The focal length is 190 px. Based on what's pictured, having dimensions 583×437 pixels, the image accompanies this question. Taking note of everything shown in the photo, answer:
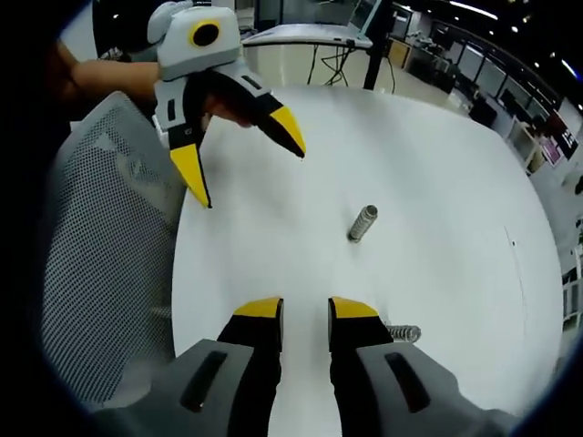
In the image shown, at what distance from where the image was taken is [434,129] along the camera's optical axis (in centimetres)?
36.0

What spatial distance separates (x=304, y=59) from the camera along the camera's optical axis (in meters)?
2.23

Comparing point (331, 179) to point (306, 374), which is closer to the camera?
point (306, 374)

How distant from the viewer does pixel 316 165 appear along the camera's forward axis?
26.3 cm

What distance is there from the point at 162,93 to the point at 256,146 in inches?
6.97

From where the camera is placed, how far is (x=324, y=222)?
0.22m

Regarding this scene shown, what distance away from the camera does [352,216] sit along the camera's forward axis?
0.22 metres

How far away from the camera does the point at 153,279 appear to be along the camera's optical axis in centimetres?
18.1

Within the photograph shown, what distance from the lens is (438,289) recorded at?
0.578ft

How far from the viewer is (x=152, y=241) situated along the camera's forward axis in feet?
0.63

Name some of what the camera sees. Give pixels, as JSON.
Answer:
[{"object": "mesh chair", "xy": [99, 273]}]

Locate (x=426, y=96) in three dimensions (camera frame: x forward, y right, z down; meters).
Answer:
(2.369, 2.272, -2.123)

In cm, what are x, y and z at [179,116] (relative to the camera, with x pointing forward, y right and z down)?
(11.5, -9.3, -7.7)

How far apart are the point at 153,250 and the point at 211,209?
98 mm

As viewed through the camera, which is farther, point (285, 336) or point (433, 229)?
point (433, 229)

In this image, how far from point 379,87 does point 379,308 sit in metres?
3.00

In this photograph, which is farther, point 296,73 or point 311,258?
point 296,73

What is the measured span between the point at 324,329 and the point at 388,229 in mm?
136
